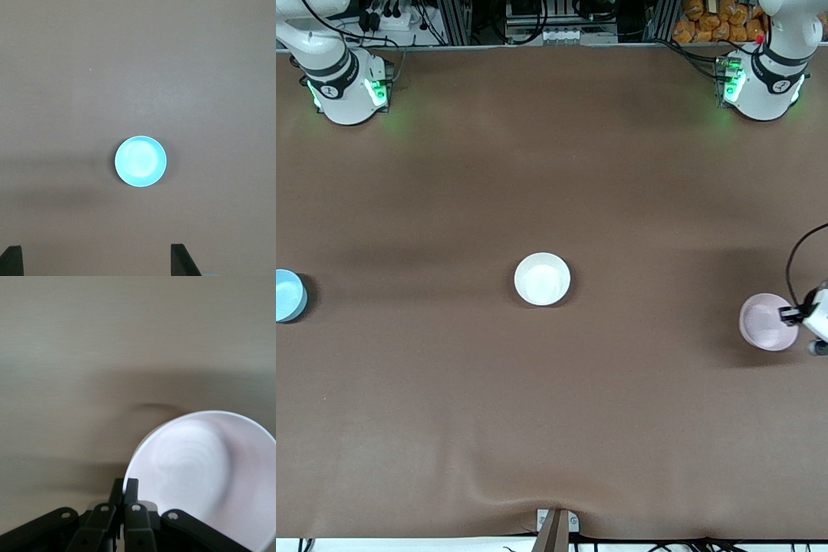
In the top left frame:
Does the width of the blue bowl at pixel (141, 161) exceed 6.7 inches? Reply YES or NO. NO
